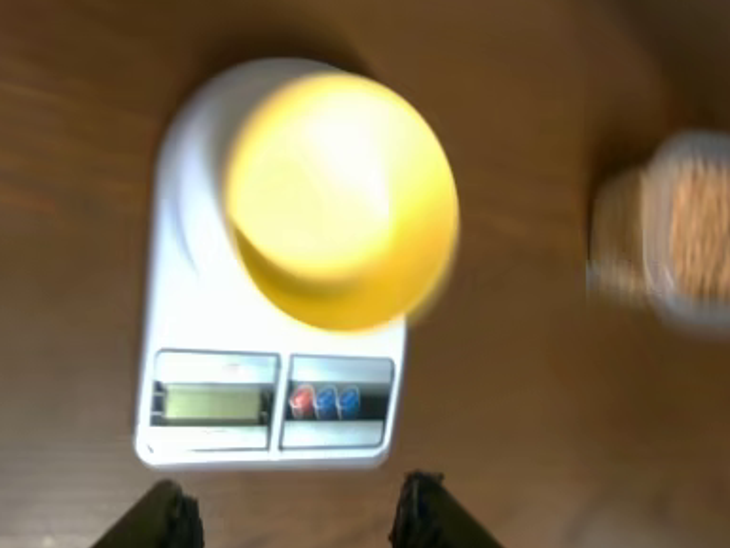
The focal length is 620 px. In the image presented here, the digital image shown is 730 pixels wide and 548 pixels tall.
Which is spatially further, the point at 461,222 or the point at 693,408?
the point at 693,408

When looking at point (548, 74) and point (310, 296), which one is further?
point (548, 74)

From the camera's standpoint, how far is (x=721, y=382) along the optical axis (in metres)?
0.559

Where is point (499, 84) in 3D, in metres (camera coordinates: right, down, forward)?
(0.091, -0.130, 0.439)

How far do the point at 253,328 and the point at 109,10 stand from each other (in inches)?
7.17

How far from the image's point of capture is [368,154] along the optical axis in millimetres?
330

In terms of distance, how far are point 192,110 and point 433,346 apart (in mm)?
212

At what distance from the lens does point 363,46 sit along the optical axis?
1.265 feet

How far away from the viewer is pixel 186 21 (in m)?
0.331

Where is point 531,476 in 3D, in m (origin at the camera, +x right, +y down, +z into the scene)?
(0.120, 0.147, 0.454)

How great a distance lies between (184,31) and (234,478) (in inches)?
9.88

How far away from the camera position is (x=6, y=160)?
0.287 meters

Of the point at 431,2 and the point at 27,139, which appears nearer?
the point at 27,139

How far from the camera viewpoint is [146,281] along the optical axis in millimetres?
317

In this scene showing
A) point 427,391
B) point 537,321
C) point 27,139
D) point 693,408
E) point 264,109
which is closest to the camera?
point 264,109

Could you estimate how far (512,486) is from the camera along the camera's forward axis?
0.445 meters

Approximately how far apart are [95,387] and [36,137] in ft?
0.428

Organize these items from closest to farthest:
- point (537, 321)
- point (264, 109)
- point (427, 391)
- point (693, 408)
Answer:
1. point (264, 109)
2. point (427, 391)
3. point (537, 321)
4. point (693, 408)

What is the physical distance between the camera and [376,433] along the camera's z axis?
37.1 centimetres

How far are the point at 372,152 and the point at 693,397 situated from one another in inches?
15.03

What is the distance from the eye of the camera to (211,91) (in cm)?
31.2

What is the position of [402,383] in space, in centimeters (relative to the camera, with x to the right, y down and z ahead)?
(2.3, 7.1, 40.0)

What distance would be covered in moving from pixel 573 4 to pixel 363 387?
32.5cm
